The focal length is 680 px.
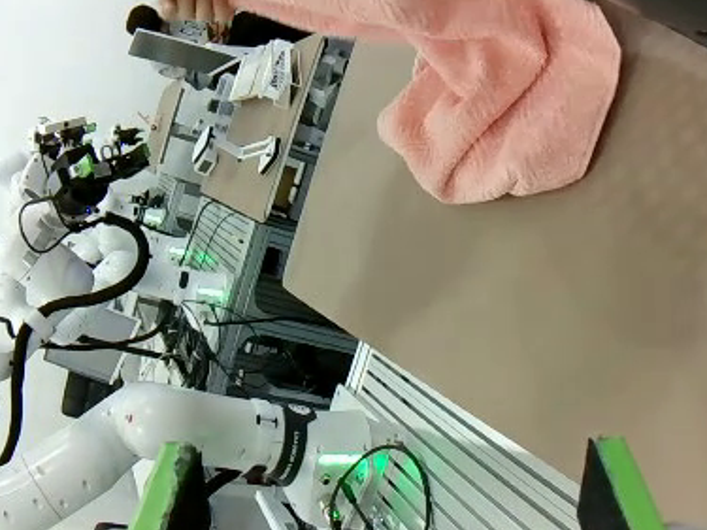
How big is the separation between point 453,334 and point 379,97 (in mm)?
463

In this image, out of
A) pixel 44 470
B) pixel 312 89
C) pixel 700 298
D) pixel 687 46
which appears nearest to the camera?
pixel 700 298

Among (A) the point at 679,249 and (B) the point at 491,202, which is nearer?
(A) the point at 679,249

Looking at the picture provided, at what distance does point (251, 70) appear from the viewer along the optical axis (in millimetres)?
2448

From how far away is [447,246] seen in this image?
73.4 cm

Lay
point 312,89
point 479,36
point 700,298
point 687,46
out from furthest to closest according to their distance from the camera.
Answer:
1. point 312,89
2. point 479,36
3. point 687,46
4. point 700,298

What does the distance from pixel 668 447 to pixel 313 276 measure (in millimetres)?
717

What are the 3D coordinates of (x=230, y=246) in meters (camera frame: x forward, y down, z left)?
(2.288, -0.063, 0.415)

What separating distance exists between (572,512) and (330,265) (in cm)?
51.1

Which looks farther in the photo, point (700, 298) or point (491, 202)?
point (491, 202)

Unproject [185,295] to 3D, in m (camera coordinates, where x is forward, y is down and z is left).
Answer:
(2.642, 0.119, 0.663)

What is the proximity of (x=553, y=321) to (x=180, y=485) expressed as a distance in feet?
1.57

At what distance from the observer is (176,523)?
0.12 metres

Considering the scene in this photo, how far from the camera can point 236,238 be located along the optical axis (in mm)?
2246

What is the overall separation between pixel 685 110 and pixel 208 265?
86.08 inches

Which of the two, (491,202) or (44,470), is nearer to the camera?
(491,202)

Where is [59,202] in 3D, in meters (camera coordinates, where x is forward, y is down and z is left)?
(0.958, -0.092, 0.441)

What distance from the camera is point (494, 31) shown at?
1.844 feet

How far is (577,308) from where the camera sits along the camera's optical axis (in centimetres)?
53.1

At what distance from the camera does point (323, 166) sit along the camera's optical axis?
115.5 centimetres

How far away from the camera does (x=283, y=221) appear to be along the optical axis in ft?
6.75

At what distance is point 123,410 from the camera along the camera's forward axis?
89.7 centimetres

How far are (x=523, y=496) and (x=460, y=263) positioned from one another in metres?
0.28
